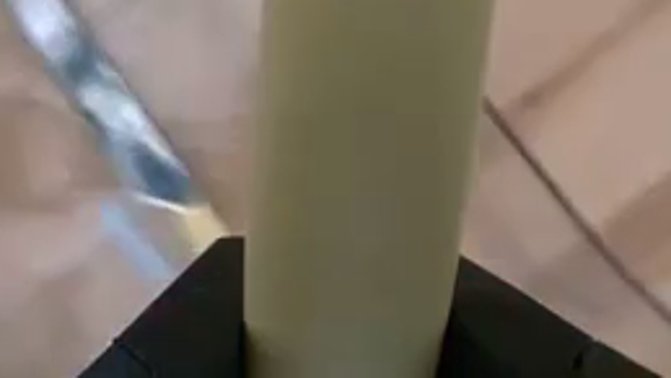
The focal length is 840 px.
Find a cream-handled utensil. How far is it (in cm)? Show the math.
Position in the image: (387, 47)
Opposite edges: (263, 70), (480, 84)
Apparent span = √((480 − 263)² + (84 − 70)²) = 217 px
Physical span ≈ 1.8 cm
Distance = focal length × physical span ÷ apparent span = 840 × 1.8 ÷ 217 = 7.0 cm
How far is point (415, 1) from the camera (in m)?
0.07
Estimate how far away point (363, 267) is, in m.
0.08
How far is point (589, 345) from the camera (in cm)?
7.3
